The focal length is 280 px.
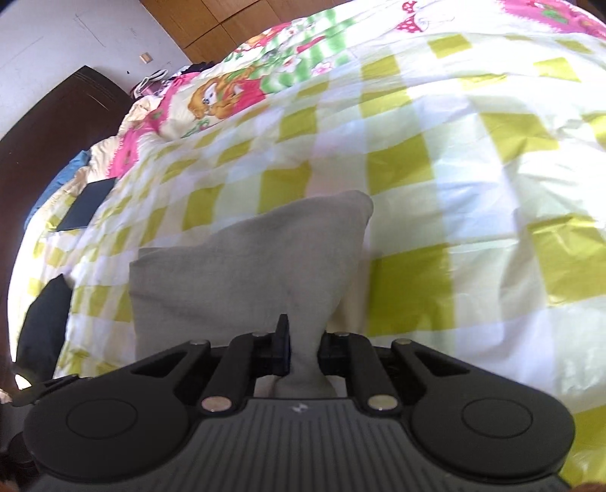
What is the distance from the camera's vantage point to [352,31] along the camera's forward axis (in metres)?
0.45

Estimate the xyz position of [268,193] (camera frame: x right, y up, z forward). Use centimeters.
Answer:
(-3.4, 6.1, 27.6)

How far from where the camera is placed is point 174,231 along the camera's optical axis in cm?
31.9

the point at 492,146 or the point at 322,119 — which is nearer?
the point at 492,146

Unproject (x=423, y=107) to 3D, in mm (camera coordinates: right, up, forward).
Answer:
(119, 146, 232)

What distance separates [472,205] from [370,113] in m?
0.17

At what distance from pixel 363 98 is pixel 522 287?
269 mm

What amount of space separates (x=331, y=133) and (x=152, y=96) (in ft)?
4.27

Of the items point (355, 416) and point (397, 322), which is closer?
point (355, 416)

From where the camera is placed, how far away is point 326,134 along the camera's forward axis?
0.29 m

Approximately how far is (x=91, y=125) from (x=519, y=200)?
158.9 centimetres

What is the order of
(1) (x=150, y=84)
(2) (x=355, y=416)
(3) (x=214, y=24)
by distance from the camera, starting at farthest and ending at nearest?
(3) (x=214, y=24) > (1) (x=150, y=84) > (2) (x=355, y=416)

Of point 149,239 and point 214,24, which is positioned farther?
point 214,24

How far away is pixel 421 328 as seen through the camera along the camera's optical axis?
146 mm

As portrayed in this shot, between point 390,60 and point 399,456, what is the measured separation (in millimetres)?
446

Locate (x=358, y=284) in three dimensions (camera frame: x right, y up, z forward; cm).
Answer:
(3.7, -1.9, 18.2)

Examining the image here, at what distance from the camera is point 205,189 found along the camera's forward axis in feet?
1.09

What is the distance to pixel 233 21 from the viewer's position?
1573mm

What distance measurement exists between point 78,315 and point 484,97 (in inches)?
26.01

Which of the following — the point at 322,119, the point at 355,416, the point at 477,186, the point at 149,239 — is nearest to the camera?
the point at 355,416

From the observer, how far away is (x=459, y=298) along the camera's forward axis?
14.1 cm

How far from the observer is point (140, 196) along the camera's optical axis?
48.3 centimetres

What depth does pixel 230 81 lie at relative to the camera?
2.016ft
